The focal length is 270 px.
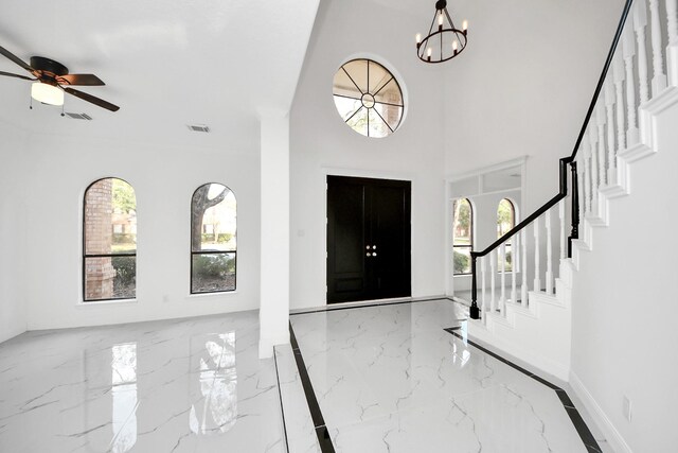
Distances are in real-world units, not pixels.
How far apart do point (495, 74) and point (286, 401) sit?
530 cm

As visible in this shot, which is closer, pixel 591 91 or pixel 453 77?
pixel 591 91

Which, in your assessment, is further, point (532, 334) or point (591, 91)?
point (591, 91)

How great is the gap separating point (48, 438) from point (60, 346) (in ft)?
6.66

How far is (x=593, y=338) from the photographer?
75.5 inches

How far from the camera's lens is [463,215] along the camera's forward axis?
629cm

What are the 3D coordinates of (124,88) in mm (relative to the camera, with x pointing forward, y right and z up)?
(2613, -2088, 1340)

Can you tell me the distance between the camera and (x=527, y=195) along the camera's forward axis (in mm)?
3838

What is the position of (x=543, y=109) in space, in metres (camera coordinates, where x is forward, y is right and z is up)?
(3.64, 2.78, 1.58)

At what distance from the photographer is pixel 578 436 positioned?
1.71 metres

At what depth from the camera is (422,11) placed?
202 inches

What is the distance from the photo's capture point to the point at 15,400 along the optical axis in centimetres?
228

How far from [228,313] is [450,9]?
6.77 m

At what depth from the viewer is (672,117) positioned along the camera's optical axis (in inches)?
50.6

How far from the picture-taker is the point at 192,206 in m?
4.52

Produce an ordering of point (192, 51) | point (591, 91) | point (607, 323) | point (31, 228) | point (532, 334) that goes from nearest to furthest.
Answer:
1. point (607, 323)
2. point (192, 51)
3. point (532, 334)
4. point (591, 91)
5. point (31, 228)

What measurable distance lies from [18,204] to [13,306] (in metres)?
1.38

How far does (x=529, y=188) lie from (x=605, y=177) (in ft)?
5.89

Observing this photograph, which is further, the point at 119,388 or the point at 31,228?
the point at 31,228

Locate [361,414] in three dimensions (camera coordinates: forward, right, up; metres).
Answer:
(1.95, 0.17, -1.36)

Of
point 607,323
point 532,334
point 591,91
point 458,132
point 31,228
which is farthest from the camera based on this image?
point 458,132

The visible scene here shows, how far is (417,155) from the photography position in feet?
17.1

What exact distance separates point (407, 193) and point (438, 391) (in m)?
3.56
